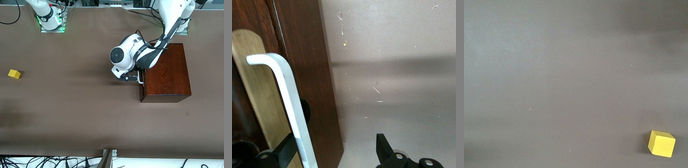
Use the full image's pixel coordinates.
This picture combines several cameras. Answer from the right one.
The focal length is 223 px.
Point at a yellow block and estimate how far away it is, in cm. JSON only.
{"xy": [662, 144], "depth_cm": 53.5}
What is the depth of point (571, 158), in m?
0.597
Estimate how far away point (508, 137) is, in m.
0.592
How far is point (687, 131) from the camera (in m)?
0.577
